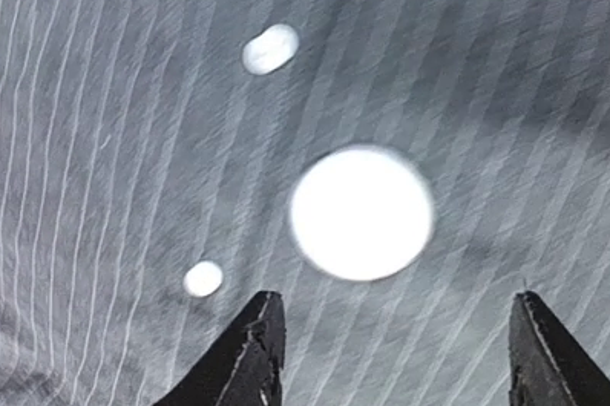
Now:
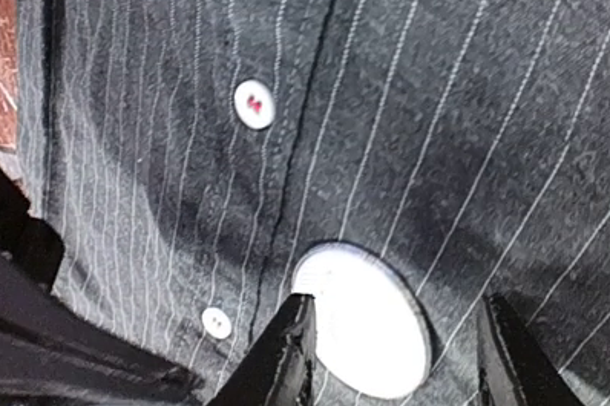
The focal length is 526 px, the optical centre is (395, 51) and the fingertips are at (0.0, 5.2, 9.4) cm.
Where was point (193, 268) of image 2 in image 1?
[177, 230]
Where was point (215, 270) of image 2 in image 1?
[207, 220]
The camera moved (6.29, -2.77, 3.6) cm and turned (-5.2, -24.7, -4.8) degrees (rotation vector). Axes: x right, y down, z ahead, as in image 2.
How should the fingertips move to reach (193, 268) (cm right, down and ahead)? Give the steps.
Same point in image 1: (177, 230)
Lens distortion: large, but it has little effect on this depth
Without the rotation = (177, 230) rotated by (5.2, 24.7, 4.8) degrees = (407, 158)
Shift in x = 407 - 193 = 214 px
Pixels from centre = 407 - 395 = 12 px
Depth = (focal length * move right - pixels from centre * move ahead) / shift = (526 * 6.29 - 12 * 3.6) / 214 = (3308.54 - 43.2) / 214 = 3265.34 / 214 = 15.3 cm
Right of the camera: about -6.6 cm
Down from the camera: about 7.1 cm
Offset = (right, down, depth) - fingertips = (-6.6, 7.1, 15.3) - (0.0, 5.2, 9.4) = (-6.6, 1.9, 5.9) cm
Would the fingertips close on that exact spot? no
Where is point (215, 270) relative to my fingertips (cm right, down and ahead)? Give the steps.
Same point in image 1: (207, 220)
Lens distortion: large, but it has little effect on this depth
Without the rotation = (207, 220) rotated by (5.2, 24.7, 4.8) degrees = (432, 154)
Shift in x = 432 - 215 = 217 px
Pixels from centre = 432 - 395 = 37 px
Depth = (focal length * move right - pixels from centre * move ahead) / shift = (526 * 6.29 - 37 * 3.6) / 217 = (3308.54 - 133.2) / 217 = 3175.34 / 217 = 14.6 cm
Right of the camera: about -5.6 cm
Down from the camera: about 6.8 cm
Offset = (right, down, depth) - fingertips = (-5.6, 6.8, 14.6) - (0.0, 5.2, 9.4) = (-5.6, 1.6, 5.2) cm
Would the fingertips close on that exact spot? no
